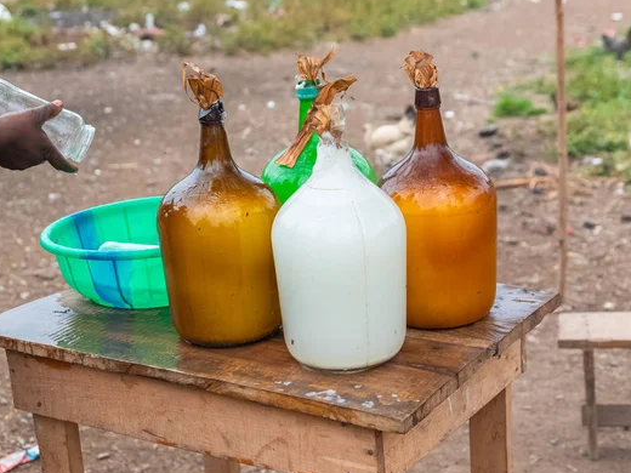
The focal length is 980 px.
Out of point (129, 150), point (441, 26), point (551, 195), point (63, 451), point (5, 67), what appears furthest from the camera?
point (441, 26)

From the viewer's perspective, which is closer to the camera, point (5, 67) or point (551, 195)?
point (551, 195)

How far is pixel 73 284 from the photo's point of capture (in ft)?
6.41

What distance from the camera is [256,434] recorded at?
1.69 m

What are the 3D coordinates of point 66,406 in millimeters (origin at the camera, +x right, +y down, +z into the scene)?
(-488, 333, 1926)

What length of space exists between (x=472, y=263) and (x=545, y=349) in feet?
7.64

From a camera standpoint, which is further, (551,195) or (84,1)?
(84,1)

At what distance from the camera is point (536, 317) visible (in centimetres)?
189

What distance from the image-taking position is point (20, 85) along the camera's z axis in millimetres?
8011

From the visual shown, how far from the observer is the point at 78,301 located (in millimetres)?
2057

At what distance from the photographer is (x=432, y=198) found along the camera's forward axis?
171 cm

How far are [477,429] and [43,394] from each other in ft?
2.94

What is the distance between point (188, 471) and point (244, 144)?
358cm

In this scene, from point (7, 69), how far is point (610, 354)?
6330 millimetres

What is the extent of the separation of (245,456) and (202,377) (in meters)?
0.18

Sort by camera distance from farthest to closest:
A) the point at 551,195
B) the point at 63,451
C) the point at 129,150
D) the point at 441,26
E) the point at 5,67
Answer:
the point at 441,26 > the point at 5,67 > the point at 129,150 > the point at 551,195 > the point at 63,451

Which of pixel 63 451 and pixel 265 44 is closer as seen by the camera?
pixel 63 451

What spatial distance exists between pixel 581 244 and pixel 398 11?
5946mm

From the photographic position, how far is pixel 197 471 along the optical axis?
10.5 feet

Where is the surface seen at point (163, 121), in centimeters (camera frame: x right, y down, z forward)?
(-109, -82, 704)

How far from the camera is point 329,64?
8.45 meters

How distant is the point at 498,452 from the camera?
207 centimetres

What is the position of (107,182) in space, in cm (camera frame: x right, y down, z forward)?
(-125, -32, 590)
